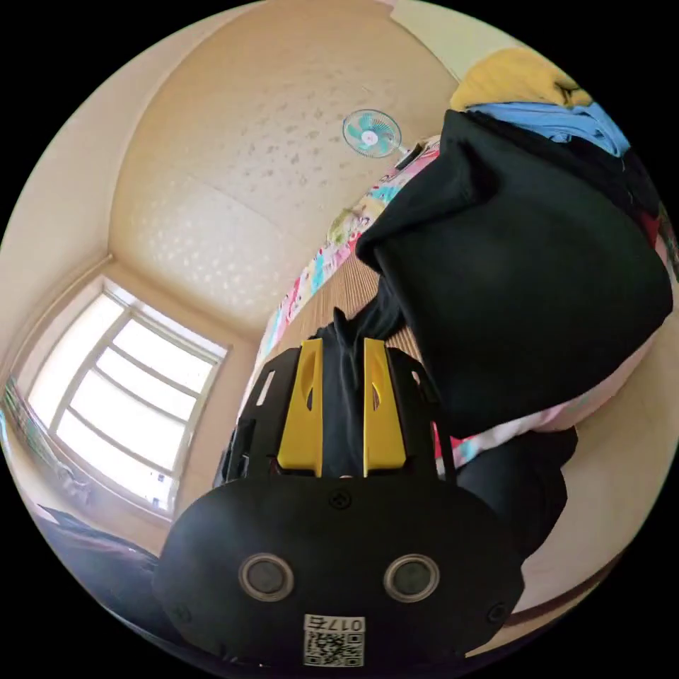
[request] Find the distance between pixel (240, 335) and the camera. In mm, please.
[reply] approx. 2185 mm
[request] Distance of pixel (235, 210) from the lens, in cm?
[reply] approx. 126.9 cm
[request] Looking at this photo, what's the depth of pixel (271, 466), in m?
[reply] approx. 0.056 m
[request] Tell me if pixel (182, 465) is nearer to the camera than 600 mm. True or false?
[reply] false
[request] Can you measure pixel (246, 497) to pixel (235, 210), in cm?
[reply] approx. 188.5 cm
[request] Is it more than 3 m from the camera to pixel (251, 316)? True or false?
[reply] false
